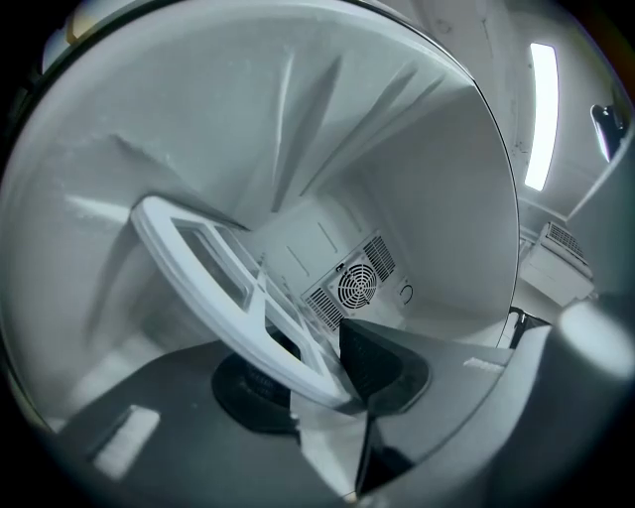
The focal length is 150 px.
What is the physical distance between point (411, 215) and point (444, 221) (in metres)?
0.06

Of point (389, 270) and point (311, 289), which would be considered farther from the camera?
point (389, 270)

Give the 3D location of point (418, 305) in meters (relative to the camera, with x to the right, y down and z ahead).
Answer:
(0.241, 0.127, 0.315)

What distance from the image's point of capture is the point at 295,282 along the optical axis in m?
0.22

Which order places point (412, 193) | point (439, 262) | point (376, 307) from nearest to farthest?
point (412, 193), point (439, 262), point (376, 307)

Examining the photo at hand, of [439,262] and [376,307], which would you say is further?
[376,307]

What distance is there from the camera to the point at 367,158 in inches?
8.11

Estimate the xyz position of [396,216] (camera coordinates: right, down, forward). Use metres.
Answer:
(0.140, -0.066, 0.250)

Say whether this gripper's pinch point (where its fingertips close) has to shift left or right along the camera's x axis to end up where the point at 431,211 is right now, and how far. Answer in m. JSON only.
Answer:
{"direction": "right", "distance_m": 0.159}

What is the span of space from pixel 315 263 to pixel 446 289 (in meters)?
0.27

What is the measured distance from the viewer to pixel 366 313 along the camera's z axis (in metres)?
0.27

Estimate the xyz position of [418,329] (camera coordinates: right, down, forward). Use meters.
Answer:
(0.214, 0.167, 0.269)

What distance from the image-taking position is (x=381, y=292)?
281 millimetres

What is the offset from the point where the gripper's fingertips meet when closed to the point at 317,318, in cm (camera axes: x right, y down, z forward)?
(-1.2, 5.8, 13.0)

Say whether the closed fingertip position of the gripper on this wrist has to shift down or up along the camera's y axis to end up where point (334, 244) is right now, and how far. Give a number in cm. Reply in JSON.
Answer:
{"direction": "up", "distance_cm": 6.7}

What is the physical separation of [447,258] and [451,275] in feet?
0.13

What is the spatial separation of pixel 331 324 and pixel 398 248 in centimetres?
19.8

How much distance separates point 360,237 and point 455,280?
0.20 m

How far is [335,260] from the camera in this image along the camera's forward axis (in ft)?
0.78

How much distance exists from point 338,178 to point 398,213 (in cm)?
12.1

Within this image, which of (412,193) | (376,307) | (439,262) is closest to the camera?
(412,193)

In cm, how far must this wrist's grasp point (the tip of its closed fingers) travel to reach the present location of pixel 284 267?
12.1

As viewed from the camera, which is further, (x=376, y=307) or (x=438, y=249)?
(x=376, y=307)

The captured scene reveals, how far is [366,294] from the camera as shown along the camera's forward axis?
26.6 cm

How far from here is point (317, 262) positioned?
229 mm

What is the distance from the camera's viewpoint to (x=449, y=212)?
165mm

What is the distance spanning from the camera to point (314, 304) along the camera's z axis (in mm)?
235
